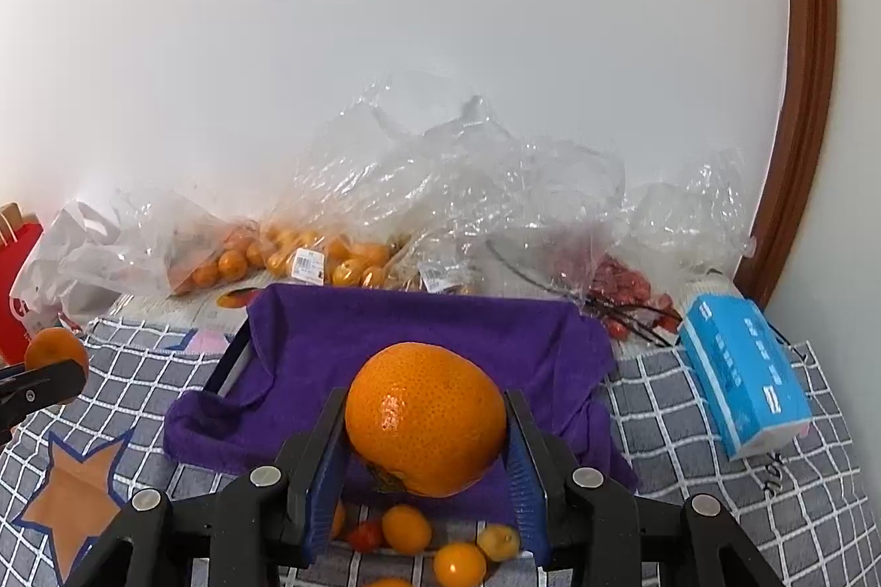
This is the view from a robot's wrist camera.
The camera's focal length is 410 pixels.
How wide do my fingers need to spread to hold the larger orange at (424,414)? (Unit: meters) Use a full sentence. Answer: Edge to edge, the larger orange at (424,414) spans 0.040 meters.
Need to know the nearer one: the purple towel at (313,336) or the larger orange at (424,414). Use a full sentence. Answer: Of the larger orange at (424,414) and the purple towel at (313,336), the one nearer the lens is the larger orange.
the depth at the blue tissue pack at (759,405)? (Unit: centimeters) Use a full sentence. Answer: The blue tissue pack at (759,405) has a depth from the camera of 23.7 centimeters.
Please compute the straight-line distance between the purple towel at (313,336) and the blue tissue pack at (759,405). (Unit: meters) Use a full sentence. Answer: The distance separating the purple towel at (313,336) and the blue tissue pack at (759,405) is roughly 0.421 meters.
